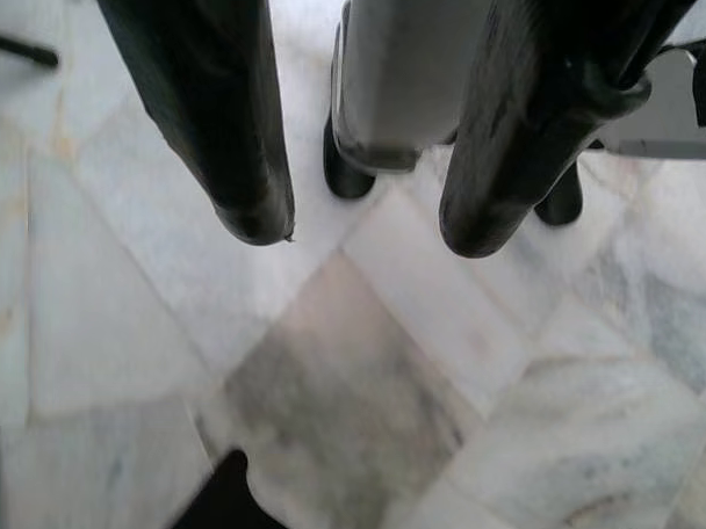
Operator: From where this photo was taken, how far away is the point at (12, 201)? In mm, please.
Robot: 594
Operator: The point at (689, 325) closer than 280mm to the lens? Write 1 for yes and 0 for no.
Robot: 0
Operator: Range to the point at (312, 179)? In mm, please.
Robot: 610
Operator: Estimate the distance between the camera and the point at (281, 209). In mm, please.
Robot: 93
